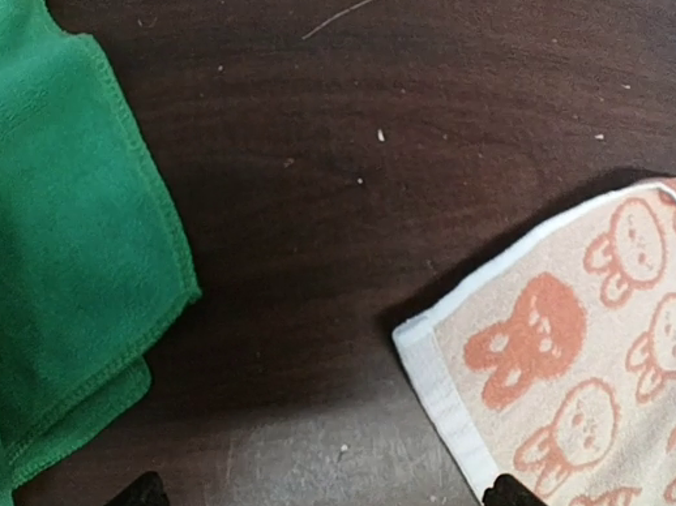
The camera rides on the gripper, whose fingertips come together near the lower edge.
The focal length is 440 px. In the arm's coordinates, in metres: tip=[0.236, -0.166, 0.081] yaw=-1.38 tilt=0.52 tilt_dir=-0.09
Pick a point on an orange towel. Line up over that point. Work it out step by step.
Orange towel: at (568, 372)
Where the gripper would land: (298, 425)
Offset right in the image ≈ 0.125 m
Offset up in the image ≈ 0.015 m
Image right, in the arm's axes = (cos(yaw), sin(yaw)) = (cos(-1.38), sin(-1.38)) = (0.190, -0.982)
Image up, in the arm's axes = (-sin(yaw), cos(yaw)) = (0.982, 0.190)
Move = offset right × image right + offset up × image up = 0.125 × (0.190, -0.982) + 0.015 × (0.982, 0.190) = (0.038, -0.120) m
New position = tip + move = (0.236, -0.166) + (0.038, -0.120) = (0.274, -0.286) m
Distance to move = √(0.038² + (-0.120)²) = 0.126 m
Lined up before moving (within 0.02 m)? 0.126 ≥ 0.02, so no
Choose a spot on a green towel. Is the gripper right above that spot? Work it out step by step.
Green towel: at (43, 267)
Where the gripper would land: (298, 425)
Offset right in the image ≈ -0.098 m
Offset up in the image ≈ 0.060 m
Image right, in the arm's axes = (cos(yaw), sin(yaw)) = (cos(-1.38), sin(-1.38)) = (0.190, -0.982)
Image up, in the arm's axes = (-sin(yaw), cos(yaw)) = (0.982, 0.190)
Move = offset right × image right + offset up × image up = -0.098 × (0.190, -0.982) + 0.060 × (0.982, 0.190) = (0.040, 0.108) m
New position = tip + move = (0.236, -0.166) + (0.040, 0.108) = (0.276, -0.058) m
Distance to move = √(0.040² + 0.108²) = 0.115 m
Lined up (within 0.02 m)? 0.115 ≥ 0.02, so no
